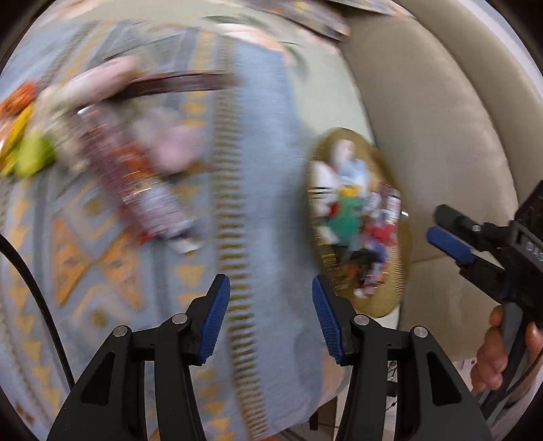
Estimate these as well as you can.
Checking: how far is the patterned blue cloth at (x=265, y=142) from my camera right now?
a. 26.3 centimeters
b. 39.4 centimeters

a.

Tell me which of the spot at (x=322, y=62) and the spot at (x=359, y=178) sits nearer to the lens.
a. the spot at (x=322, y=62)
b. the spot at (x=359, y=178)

b.

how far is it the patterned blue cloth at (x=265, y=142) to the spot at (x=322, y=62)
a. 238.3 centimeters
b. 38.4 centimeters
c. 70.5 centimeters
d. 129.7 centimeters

b.

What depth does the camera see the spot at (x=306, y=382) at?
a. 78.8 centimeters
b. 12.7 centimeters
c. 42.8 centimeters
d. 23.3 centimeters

d.

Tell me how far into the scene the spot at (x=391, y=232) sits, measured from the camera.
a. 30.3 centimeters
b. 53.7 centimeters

a.

